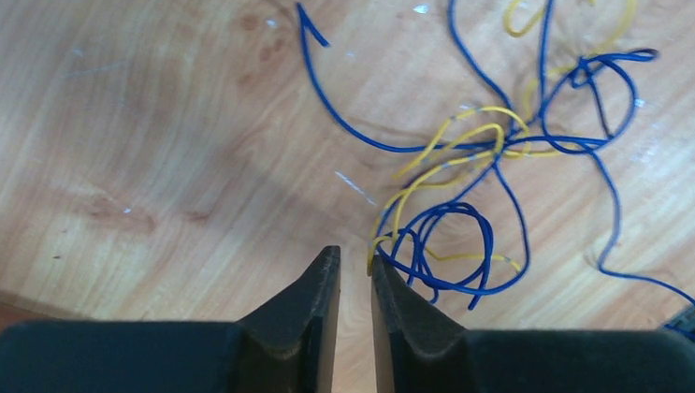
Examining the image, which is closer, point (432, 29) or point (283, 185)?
point (432, 29)

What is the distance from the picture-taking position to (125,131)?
0.15 meters

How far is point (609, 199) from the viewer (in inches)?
7.36

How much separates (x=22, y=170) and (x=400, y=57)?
14.4 centimetres

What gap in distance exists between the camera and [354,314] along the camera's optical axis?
20.2 centimetres

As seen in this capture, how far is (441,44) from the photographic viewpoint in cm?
14.6

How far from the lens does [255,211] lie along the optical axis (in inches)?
6.63

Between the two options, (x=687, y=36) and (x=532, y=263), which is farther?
(x=532, y=263)

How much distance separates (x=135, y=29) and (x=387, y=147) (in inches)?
3.77

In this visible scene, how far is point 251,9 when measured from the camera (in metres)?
0.13

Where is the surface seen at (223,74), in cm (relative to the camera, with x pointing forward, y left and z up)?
(14.2, 4.3, 4.2)

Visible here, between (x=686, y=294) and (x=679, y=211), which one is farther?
(x=686, y=294)

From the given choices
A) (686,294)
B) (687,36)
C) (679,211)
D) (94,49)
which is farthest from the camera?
(686,294)

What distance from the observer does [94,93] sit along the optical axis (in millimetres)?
140

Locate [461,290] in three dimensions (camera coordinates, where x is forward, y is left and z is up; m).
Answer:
(0.181, -0.052, -0.043)

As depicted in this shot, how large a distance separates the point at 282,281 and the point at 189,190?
0.193 feet

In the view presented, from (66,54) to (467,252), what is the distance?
0.18 meters

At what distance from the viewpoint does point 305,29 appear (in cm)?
13.8

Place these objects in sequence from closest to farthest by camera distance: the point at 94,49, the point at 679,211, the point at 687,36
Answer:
the point at 94,49 → the point at 687,36 → the point at 679,211

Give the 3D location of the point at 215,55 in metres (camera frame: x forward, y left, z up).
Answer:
(0.139, 0.045, 0.048)

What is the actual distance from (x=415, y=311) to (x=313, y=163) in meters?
0.09

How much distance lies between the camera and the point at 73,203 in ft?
0.52

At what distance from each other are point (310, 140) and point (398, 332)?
0.323 feet
